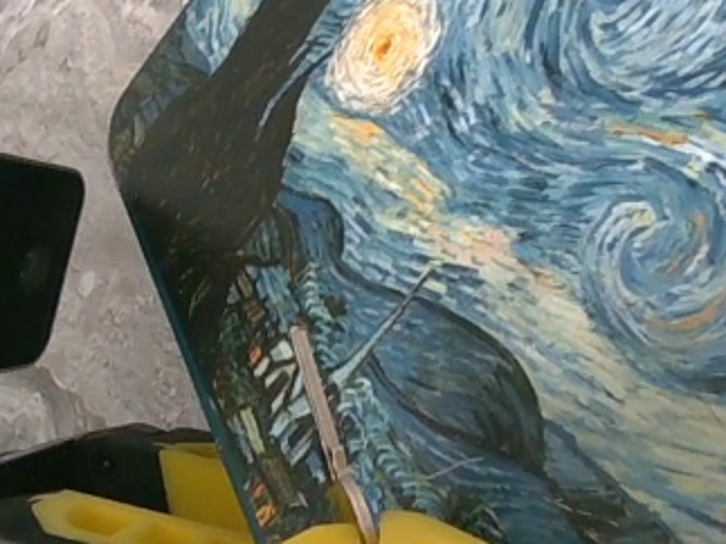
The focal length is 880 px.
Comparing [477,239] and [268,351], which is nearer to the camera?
[477,239]

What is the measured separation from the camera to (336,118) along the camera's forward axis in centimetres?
13.6

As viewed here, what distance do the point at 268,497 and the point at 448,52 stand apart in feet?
0.222

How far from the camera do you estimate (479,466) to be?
0.329 ft

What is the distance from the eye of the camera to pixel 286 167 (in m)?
0.141

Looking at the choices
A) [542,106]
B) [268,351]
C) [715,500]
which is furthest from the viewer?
[268,351]

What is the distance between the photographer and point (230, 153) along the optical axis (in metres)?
0.153

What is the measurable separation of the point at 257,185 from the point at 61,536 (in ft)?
0.200

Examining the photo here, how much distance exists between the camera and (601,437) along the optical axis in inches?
3.57

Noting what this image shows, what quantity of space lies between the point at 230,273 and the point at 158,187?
32 millimetres

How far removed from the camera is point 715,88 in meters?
0.094

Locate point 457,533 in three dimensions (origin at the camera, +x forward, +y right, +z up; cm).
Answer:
(8.9, 0.9, -2.6)

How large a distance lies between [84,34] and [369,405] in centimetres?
32.4

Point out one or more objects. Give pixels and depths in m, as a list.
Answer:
- painted box lid (693, 122): 0.094 m
- key (329, 428): 0.119 m

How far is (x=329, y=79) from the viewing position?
14.0 centimetres

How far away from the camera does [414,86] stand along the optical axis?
0.414 feet

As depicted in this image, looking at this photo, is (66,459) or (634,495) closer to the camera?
(634,495)

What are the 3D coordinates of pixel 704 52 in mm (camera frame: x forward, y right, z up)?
(96, 38, 24)
